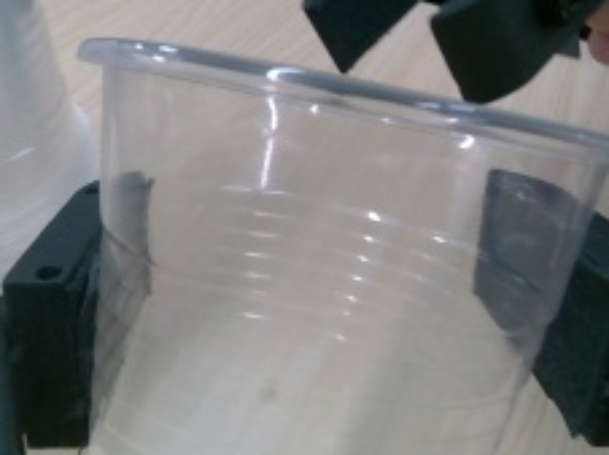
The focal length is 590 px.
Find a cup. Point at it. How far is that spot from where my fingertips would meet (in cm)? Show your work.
Where the fingertips would meet: at (306, 214), depth ≈ 11.4 cm
Cup: at (324, 316), depth ≈ 6.2 cm
Forward = object depth - fingertip depth = 6.2 - 11.4 = -5.2 cm
Right of the fingertips ≈ -0.2 cm
Down from the fingertips ≈ 0.8 cm
Straight-line distance = sqrt(forward^2 + right^2 + down^2) = sqrt((-5.2)^2 + (-0.2)^2 + 0.8^2) = 5.3 cm
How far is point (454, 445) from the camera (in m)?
0.07
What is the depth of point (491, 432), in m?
0.07
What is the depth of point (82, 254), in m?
0.07
